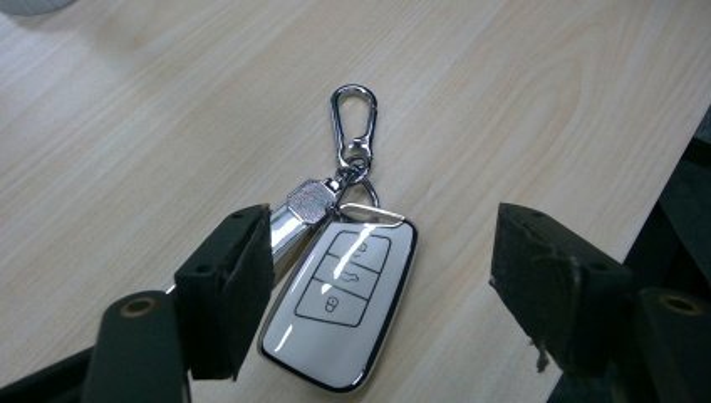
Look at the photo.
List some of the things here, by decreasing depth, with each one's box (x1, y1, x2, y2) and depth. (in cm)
silver carabiner clip: [330, 84, 377, 183], 16.3 cm
white car key fob: [260, 205, 418, 393], 12.7 cm

